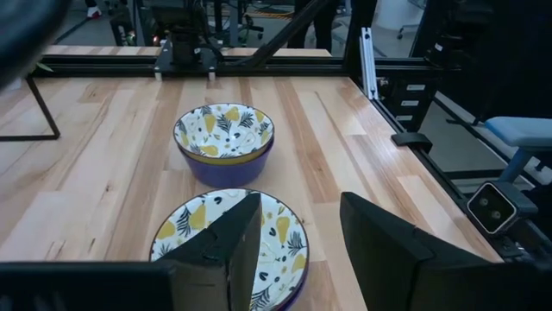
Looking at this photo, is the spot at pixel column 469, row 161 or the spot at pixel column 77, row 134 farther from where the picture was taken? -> spot at pixel column 469, row 161
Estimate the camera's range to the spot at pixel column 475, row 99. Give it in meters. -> 2.2
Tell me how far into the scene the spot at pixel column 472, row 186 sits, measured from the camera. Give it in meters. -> 1.7
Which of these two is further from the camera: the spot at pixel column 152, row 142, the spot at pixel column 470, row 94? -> spot at pixel column 470, row 94
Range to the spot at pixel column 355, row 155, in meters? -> 0.4
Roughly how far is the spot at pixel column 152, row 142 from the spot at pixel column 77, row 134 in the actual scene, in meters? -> 0.1
